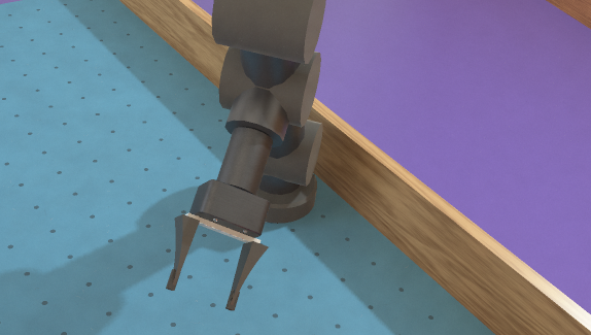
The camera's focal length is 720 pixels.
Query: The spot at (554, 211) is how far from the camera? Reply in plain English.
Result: Looks like 8 feet.
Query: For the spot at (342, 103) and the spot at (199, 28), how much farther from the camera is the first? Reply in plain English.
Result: I'd say 5 feet.
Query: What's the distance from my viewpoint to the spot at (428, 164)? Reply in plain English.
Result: Approximately 8 feet.
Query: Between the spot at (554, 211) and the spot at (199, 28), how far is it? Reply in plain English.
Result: 5 feet
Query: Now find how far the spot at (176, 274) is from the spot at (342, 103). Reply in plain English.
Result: roughly 7 feet
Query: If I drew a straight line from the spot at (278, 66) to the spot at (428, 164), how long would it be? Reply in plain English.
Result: roughly 6 feet
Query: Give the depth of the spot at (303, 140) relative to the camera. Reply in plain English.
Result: I'd estimate 3 feet.
